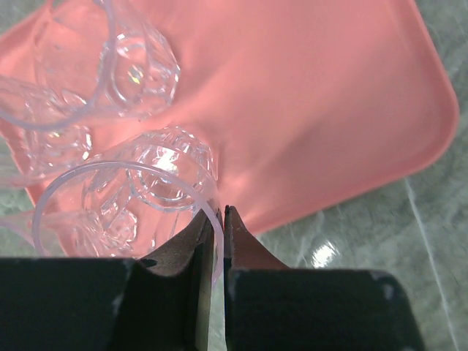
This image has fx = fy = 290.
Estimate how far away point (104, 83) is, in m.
0.213
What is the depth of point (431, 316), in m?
0.194
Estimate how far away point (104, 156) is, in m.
0.223
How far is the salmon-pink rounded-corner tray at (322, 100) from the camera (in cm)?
18.8
